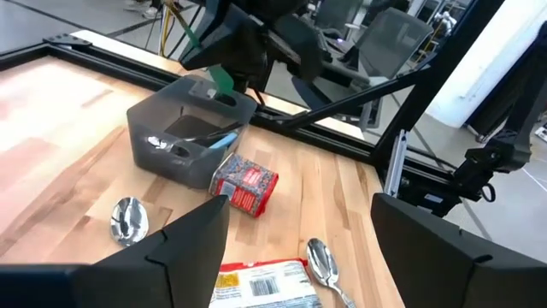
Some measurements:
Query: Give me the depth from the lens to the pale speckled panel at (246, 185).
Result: The depth is 38.2 cm.
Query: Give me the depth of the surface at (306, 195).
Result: The depth is 47.7 cm.
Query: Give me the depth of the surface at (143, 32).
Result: The depth is 302.6 cm.
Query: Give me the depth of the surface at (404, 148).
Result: The depth is 57.7 cm.
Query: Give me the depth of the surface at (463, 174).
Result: The depth is 67.0 cm.
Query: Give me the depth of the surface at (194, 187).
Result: The depth is 39.4 cm.
